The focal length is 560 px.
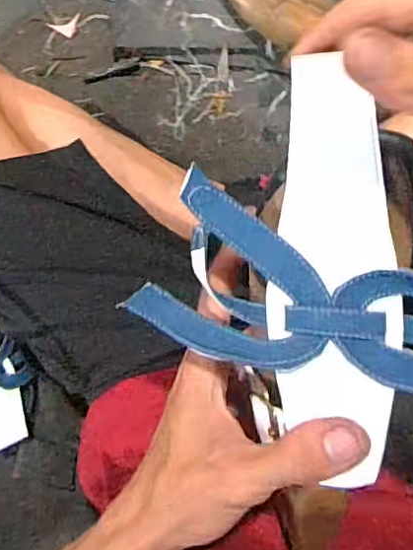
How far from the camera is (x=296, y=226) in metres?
0.280

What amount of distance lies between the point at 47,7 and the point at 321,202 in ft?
1.565

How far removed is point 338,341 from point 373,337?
1.6 cm

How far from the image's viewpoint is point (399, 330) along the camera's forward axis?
275 millimetres

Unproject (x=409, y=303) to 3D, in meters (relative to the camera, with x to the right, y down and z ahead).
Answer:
(0.094, 0.011, 0.276)

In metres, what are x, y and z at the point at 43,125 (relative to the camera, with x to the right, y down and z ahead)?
(-0.153, -0.140, 0.500)

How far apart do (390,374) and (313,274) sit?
0.055 metres

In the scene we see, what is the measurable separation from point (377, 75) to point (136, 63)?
44.6 centimetres

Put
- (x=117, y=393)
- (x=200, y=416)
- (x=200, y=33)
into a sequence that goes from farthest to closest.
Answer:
(x=200, y=33), (x=117, y=393), (x=200, y=416)

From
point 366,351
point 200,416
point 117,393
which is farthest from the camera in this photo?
point 117,393

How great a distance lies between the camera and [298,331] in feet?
0.927

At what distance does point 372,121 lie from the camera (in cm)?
25.3

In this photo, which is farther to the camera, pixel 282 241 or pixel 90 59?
pixel 90 59

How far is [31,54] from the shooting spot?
0.603 meters

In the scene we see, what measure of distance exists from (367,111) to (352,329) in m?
0.102

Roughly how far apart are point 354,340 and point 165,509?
12.9 cm

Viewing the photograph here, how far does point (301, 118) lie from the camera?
262 mm

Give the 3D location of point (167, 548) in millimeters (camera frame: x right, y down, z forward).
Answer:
(-21, 135, 312)

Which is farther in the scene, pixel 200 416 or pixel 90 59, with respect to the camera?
pixel 90 59

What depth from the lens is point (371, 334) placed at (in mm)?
277

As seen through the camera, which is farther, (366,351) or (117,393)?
(117,393)

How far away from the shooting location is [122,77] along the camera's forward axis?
0.601m

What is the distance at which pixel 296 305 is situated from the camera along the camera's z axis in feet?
0.928
